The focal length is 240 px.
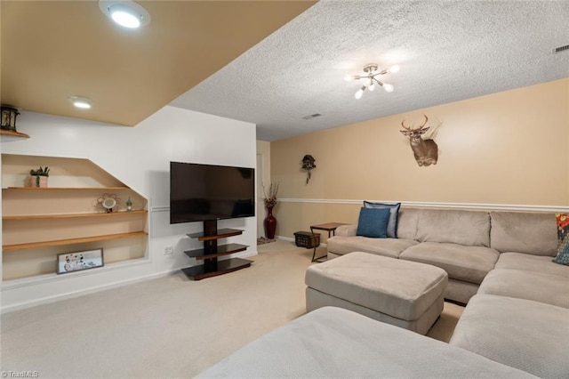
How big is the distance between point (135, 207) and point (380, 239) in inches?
132

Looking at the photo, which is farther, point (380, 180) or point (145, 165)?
point (380, 180)

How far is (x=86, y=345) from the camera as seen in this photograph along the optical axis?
182 centimetres

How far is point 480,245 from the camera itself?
287 cm

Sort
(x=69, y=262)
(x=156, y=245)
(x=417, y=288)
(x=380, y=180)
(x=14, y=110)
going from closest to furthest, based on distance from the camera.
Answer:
(x=417, y=288), (x=14, y=110), (x=69, y=262), (x=156, y=245), (x=380, y=180)

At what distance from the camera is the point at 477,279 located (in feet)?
7.47

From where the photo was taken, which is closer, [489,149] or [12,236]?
[12,236]

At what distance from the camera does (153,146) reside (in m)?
3.28

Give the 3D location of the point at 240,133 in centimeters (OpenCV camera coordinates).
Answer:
(-76, -96, 421)

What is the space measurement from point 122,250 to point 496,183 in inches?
194

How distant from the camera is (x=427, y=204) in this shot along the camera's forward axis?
365 centimetres

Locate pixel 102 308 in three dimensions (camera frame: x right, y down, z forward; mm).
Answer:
(-1794, 1171, 2404)

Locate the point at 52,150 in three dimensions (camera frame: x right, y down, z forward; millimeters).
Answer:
(-2484, -415, 2613)

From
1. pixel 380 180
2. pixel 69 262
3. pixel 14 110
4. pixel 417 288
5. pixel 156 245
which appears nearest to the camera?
pixel 417 288

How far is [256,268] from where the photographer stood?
3.63 metres

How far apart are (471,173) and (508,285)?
2.03 meters

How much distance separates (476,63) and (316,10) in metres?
1.75

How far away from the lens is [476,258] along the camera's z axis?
243 cm

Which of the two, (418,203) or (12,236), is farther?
(418,203)

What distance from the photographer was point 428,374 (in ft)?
2.51

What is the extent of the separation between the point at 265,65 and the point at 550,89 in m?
3.19

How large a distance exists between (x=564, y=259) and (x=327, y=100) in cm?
284

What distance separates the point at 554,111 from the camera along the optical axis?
2721 mm
